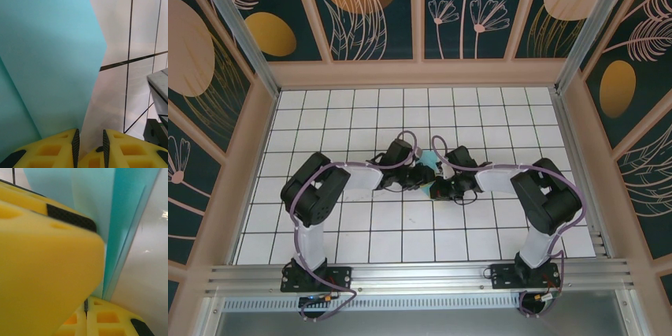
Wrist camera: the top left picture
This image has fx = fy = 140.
depth gap the spot at pixel column 145, row 36 vs the spot at pixel column 55, row 61 (cm) = 9.9
Euclidean distance the spot at pixel column 55, row 61 to the paper at column 48, row 70 (cm) = 0.7
estimated depth of the spot at pixel column 9, row 81 (cm) = 6.9
the paper at column 48, row 70 distance from lens (cm) = 8.3
the spot at pixel column 65, row 32 distance from the spot at pixel column 145, row 36 (cm) = 14.0
viewer distance to the spot at pixel column 30, row 28 (cm) = 7.1
